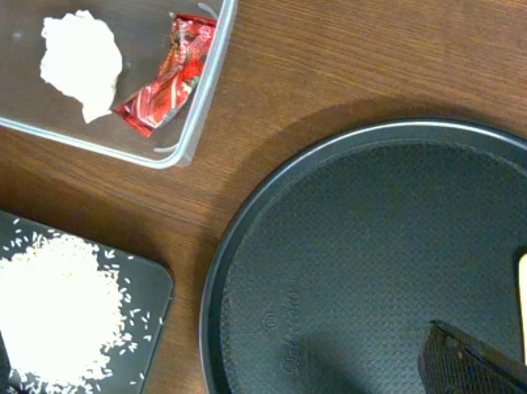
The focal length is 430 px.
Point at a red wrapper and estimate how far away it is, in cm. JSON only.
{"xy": [151, 107], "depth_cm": 37.6}
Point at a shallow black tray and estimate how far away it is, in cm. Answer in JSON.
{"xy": [380, 234], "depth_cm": 37.2}
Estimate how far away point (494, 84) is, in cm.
37.2
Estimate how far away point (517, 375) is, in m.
0.068
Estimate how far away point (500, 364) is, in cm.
7.1
